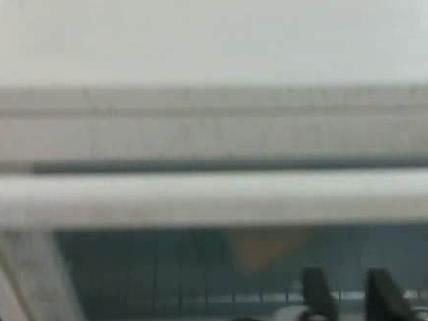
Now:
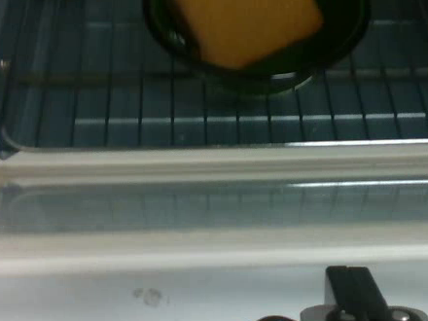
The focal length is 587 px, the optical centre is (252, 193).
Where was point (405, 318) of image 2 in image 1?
on the gripper
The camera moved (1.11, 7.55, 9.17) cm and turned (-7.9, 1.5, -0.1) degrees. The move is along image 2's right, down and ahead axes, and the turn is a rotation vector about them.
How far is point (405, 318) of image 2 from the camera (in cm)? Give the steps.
In image 1: it moves with the camera, so can't triangulate
Estimated depth ≈ 13.9 cm
